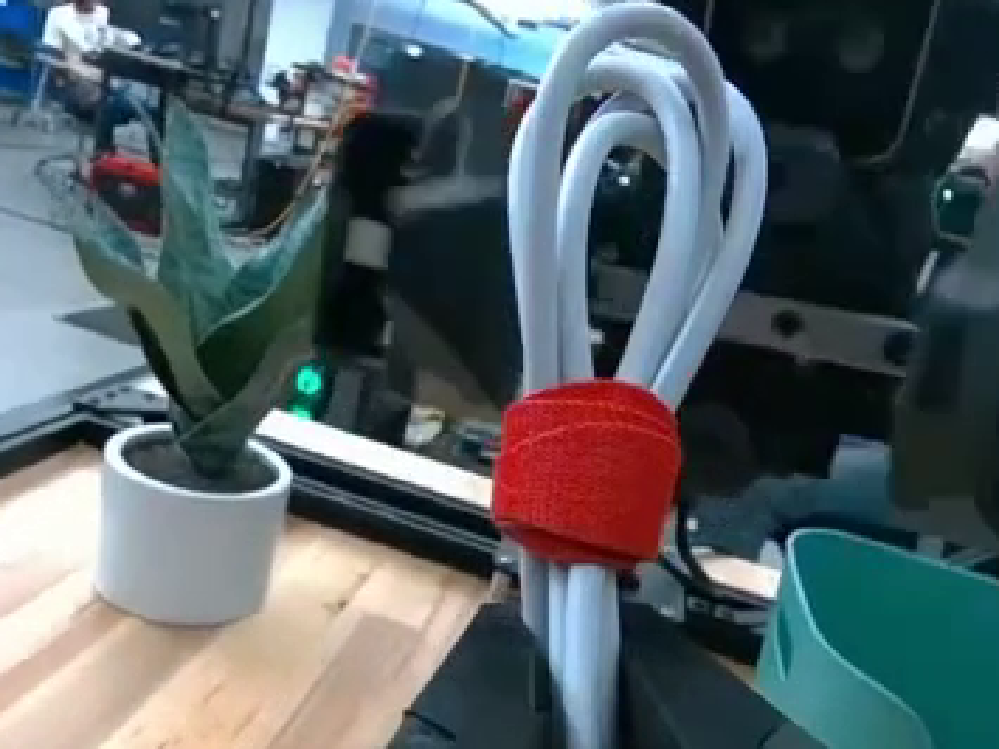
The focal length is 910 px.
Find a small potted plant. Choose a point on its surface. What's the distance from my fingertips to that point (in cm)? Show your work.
Where the fingertips would meet: pixel (591, 657), depth ≈ 11.0 cm
Small potted plant: pixel (223, 302), depth ≈ 43.1 cm
Ahead = object depth - fingertip depth = 43.1 - 11.0 = 32.1 cm
Right of the fingertips ≈ -14.4 cm
Down from the fingertips ≈ -11.1 cm
Distance = √(ahead² + right² + down²) = √(32.1² + (-14.4)² + (-11.1)²) = 36.9 cm
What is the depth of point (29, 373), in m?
2.953
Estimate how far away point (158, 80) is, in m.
5.077
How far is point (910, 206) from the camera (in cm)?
18.3
